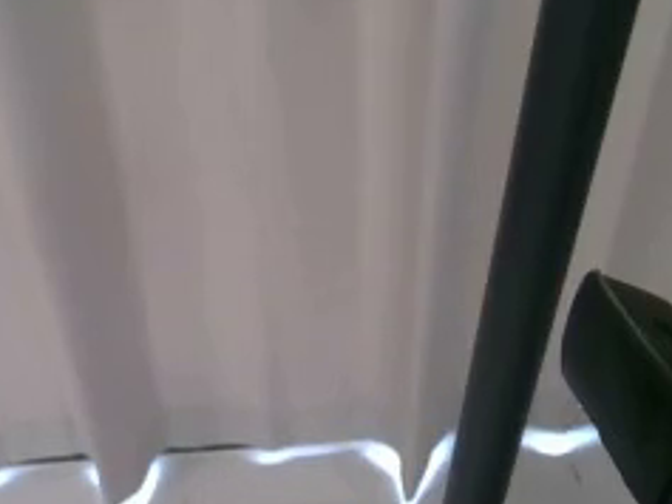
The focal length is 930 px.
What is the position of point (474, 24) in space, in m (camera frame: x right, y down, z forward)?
(0.127, -0.218, 0.954)

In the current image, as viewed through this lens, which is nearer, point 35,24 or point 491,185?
point 35,24

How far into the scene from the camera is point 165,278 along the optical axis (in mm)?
1126

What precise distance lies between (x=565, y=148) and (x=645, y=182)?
962 millimetres

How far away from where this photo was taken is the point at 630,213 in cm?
113.9

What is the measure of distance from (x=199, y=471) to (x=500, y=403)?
1.118m

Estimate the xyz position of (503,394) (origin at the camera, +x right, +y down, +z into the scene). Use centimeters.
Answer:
(4.2, 3.7, 24.7)

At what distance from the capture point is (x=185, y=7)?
36.03 inches

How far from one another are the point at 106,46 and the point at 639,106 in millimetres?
550

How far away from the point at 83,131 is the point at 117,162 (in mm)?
68

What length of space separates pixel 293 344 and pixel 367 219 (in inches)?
8.34

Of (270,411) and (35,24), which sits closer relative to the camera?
(35,24)

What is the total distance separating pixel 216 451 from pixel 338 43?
25.56 inches

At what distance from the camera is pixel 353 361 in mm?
1238

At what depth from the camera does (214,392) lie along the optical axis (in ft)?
4.106

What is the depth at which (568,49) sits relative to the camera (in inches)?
7.41

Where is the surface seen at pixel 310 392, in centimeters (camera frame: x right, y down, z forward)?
(-3.7, 19.3, 126.5)

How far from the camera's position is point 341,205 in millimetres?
1082

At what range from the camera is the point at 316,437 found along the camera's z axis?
4.348 ft

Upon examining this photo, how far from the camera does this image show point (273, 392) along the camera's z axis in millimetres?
1258

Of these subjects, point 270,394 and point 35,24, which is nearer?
point 35,24
